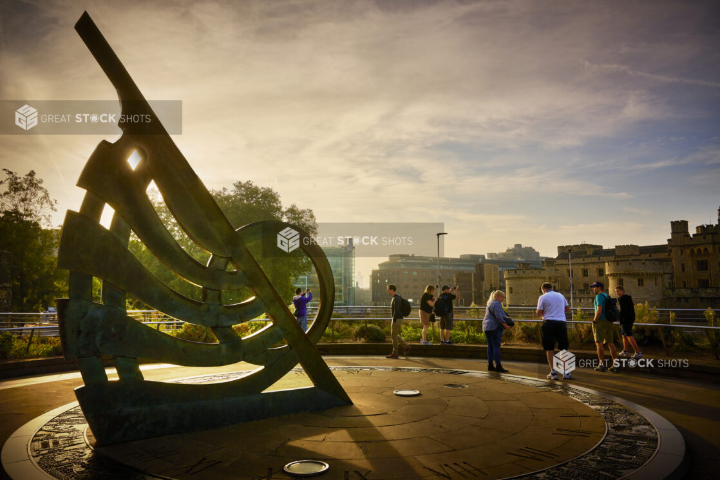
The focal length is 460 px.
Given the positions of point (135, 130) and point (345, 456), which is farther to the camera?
point (135, 130)

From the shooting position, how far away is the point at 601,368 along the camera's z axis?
32.9 ft

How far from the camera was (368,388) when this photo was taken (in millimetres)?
8023

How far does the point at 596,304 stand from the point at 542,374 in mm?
1839

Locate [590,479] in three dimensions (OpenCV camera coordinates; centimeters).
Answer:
(203, 210, 407)

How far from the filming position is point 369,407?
21.8 ft

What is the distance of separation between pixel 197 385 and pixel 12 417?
2.99 meters

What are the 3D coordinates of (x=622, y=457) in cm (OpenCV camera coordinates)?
(261, 216, 461)

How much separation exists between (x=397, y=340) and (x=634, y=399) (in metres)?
5.93

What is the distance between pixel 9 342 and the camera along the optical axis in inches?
435

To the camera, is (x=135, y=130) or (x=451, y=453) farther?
(x=135, y=130)

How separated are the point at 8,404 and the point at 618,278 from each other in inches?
2474

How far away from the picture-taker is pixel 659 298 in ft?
189

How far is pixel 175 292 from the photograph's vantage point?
576cm

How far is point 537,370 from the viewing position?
33.7 ft

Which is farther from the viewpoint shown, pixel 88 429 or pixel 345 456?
pixel 88 429

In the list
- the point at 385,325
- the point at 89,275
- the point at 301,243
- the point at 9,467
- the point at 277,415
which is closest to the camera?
the point at 9,467

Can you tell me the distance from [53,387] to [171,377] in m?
2.07

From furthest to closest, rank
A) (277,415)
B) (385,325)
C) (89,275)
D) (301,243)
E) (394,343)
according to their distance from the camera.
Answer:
(385,325) > (394,343) > (301,243) > (277,415) > (89,275)

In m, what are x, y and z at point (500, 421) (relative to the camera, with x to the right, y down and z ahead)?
(1.81, 2.33, 5.94)

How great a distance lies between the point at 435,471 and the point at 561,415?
2.88 m

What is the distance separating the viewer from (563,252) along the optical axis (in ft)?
257

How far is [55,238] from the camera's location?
100ft
